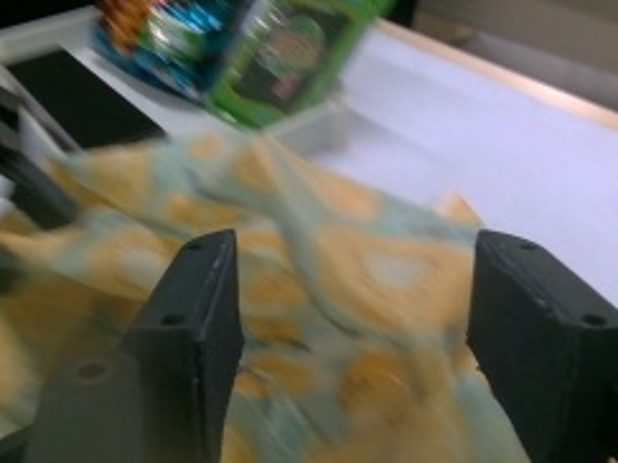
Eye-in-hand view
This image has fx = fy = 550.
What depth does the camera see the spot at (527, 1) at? About 151.3 centimeters.
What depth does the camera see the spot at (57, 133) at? About 38.5 centimeters.
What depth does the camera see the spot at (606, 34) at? About 140.2 centimeters.
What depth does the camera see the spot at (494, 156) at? About 41.1 centimeters.
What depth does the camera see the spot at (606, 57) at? About 142.7 centimeters.
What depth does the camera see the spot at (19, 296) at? About 20.4 centimeters.
